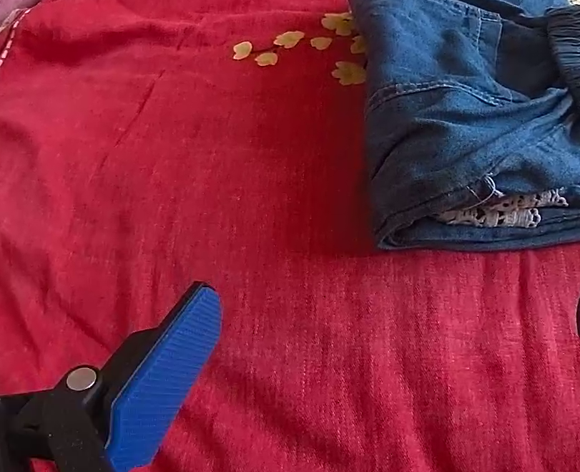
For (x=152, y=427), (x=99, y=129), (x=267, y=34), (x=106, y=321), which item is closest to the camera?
(x=152, y=427)

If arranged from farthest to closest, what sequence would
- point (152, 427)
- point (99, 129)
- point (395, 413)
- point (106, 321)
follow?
point (99, 129) > point (106, 321) > point (395, 413) > point (152, 427)

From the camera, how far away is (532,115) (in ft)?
0.54

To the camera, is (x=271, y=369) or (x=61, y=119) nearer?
(x=271, y=369)

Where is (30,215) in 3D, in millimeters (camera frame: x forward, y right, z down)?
(210, -143, -5)

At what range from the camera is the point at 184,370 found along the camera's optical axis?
0.335 feet

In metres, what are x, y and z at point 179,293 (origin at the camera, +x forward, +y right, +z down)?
(0.185, -0.048, 0.025)

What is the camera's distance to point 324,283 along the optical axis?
7.19 inches

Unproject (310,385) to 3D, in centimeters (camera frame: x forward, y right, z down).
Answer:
(16.1, 0.5, 5.6)

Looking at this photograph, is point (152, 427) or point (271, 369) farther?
point (271, 369)

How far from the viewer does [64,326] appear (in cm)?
18.0

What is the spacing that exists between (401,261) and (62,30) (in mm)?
317

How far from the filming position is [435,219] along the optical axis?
180mm

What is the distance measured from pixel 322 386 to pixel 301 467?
0.03 metres

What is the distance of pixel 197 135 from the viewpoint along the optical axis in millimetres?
238

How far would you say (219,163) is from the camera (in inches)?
8.79

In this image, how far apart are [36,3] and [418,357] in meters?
0.49

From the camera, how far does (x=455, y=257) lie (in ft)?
0.60

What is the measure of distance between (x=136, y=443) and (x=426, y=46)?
0.21 meters

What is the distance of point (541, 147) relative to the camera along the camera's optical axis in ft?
0.49

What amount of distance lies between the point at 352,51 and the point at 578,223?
0.18 metres

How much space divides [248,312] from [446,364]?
8.1 centimetres
